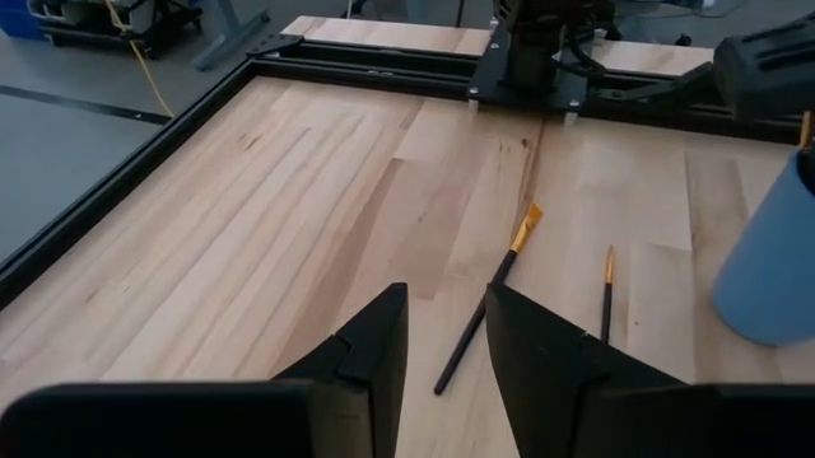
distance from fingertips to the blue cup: 24 cm
